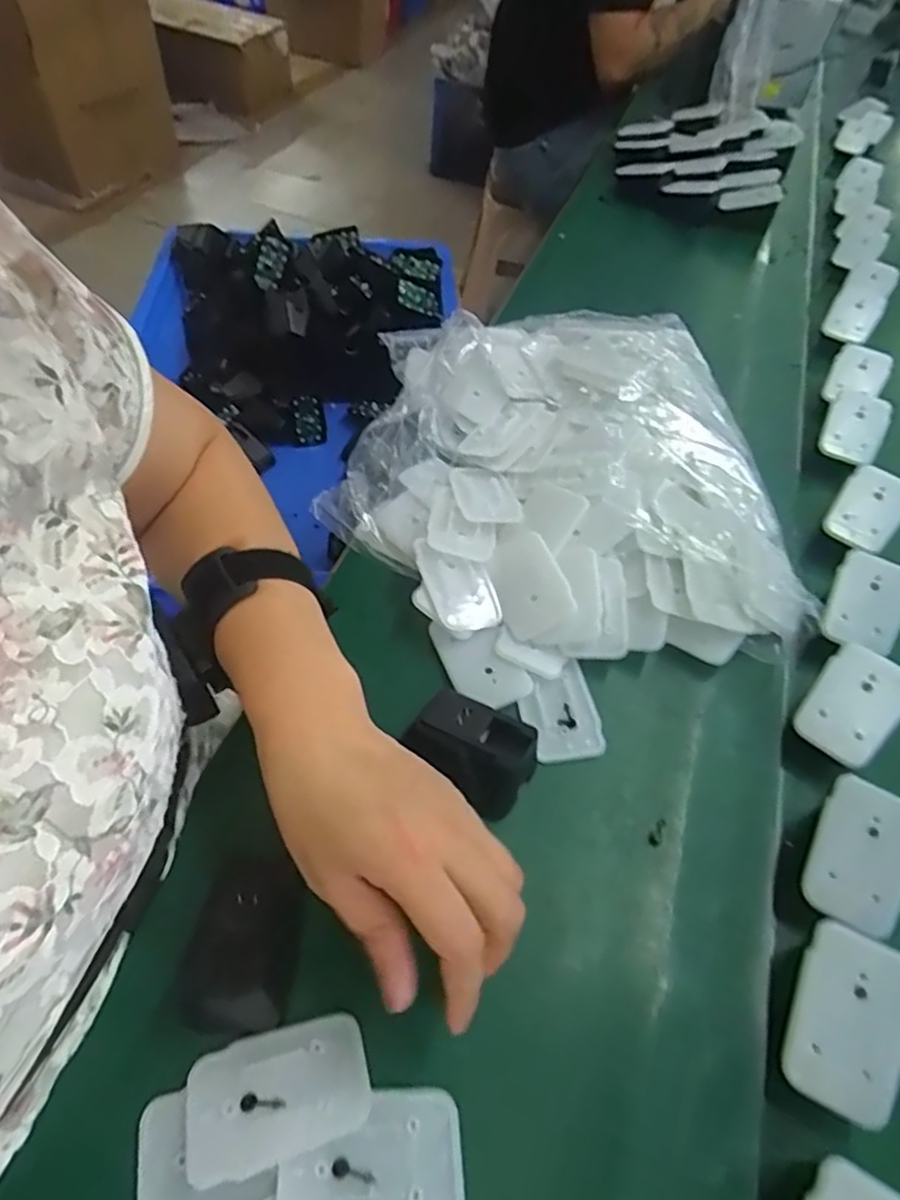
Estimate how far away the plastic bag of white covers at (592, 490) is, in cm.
45.6
